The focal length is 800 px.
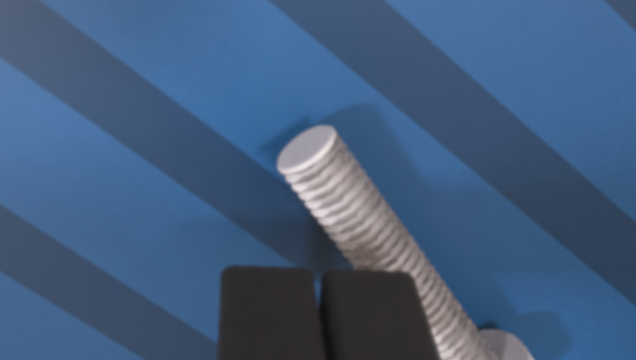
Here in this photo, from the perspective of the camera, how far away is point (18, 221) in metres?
0.10

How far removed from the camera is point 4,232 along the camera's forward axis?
0.10 metres

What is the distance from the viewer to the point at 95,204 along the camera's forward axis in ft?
0.32

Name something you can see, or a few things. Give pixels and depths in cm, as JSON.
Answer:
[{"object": "bolt", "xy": [379, 241], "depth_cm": 9.4}]

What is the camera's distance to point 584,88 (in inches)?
3.99

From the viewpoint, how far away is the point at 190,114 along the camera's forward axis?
9.5 centimetres

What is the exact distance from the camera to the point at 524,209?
4.25 inches
